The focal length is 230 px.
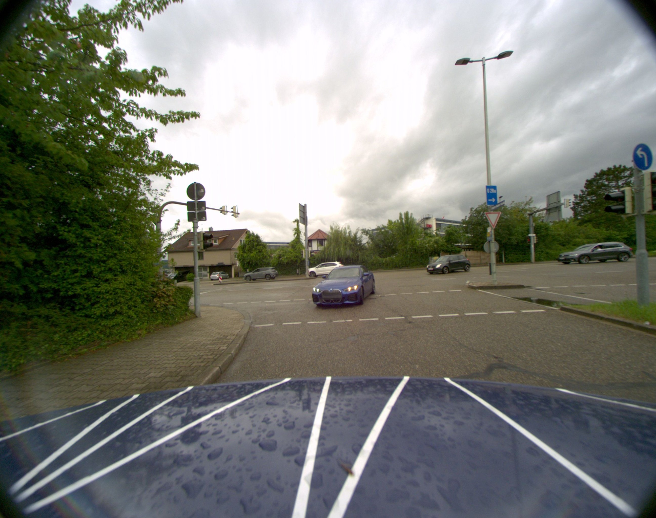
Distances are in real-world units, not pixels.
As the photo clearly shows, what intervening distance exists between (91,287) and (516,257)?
38506 millimetres

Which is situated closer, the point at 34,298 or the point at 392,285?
the point at 34,298

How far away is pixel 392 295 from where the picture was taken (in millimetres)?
11158

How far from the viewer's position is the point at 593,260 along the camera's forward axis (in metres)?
18.9

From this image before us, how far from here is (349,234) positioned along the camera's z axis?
121 feet

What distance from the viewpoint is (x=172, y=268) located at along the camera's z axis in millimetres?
6540

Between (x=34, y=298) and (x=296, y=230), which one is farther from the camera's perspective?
(x=296, y=230)

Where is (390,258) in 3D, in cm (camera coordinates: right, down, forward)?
(877, -40, 3304)

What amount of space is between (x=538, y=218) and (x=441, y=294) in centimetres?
3194

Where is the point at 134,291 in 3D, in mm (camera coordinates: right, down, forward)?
(-4199, 643, 4967)

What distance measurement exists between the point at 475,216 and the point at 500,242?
4729mm

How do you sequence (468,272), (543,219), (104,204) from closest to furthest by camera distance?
1. (104,204)
2. (468,272)
3. (543,219)

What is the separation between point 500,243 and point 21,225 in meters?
38.1

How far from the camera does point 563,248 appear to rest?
30.9 meters

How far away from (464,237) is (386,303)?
2755cm

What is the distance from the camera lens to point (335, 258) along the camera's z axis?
113 ft

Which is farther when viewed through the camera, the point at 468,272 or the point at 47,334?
the point at 468,272

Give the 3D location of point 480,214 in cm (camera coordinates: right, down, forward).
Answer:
(2101, -653, 3191)

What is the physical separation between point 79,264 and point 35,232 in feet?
2.30

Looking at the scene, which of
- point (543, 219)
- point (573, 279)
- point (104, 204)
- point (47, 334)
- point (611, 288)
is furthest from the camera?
point (543, 219)

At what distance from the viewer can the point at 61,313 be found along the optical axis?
4.10m

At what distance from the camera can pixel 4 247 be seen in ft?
10.9

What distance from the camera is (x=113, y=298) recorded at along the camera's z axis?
449 centimetres
